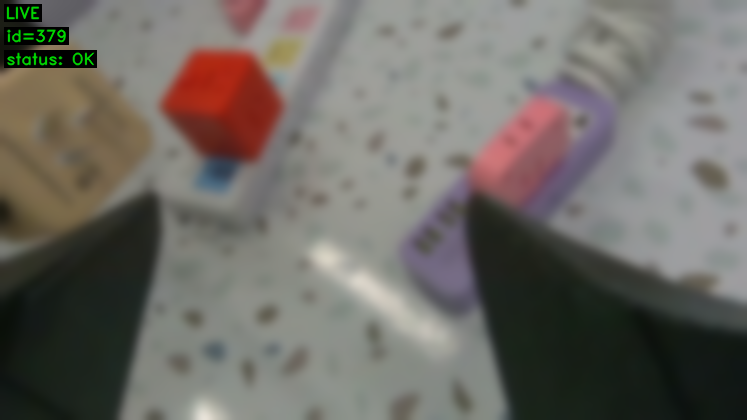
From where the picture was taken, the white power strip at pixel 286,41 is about 481 millimeters away.
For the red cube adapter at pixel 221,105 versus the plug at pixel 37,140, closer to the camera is the plug.
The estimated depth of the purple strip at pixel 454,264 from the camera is 306 millimeters.
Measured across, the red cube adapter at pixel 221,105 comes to 80 millimeters.
